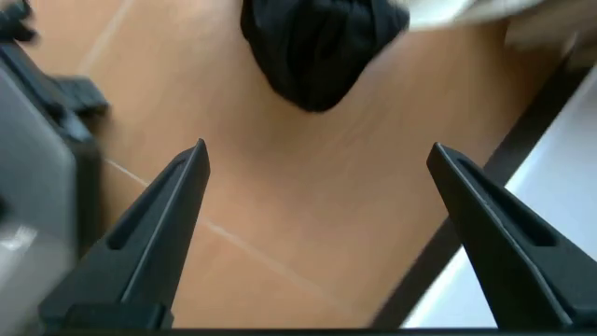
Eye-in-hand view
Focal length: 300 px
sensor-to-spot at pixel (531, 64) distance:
73 cm
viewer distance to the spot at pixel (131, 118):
58 cm
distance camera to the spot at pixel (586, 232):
49 cm
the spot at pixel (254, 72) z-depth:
62 cm
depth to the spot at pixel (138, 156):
59 cm
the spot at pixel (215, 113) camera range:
62 cm
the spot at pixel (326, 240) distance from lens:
69 cm
